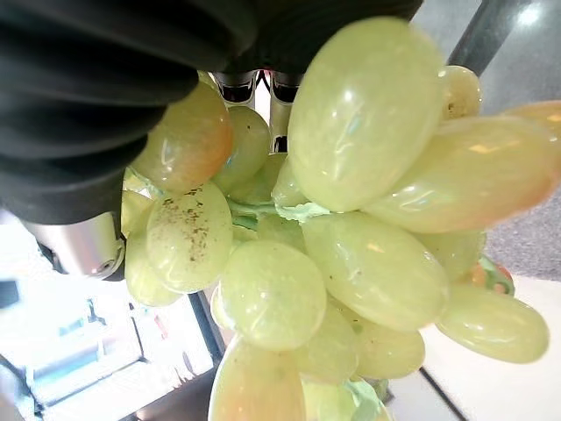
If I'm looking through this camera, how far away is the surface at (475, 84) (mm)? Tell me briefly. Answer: Around 82 mm.
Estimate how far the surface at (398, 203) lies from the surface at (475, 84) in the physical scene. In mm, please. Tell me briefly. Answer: Approximately 51 mm.
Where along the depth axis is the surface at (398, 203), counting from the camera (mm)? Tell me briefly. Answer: Estimated at 64 mm.
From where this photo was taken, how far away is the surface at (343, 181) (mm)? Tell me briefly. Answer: Depth: 60 mm.
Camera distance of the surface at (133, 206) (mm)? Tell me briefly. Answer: Maybe 85 mm.
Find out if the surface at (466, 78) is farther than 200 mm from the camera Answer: Nope.
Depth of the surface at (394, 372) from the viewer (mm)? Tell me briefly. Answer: About 90 mm from the camera.
